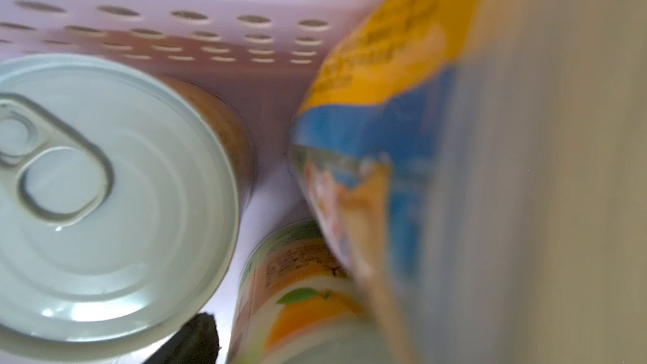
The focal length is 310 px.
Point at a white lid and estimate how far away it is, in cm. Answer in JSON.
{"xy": [99, 278], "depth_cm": 7.9}
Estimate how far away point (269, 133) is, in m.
0.140
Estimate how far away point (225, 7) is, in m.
0.064
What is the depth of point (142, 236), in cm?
7.9
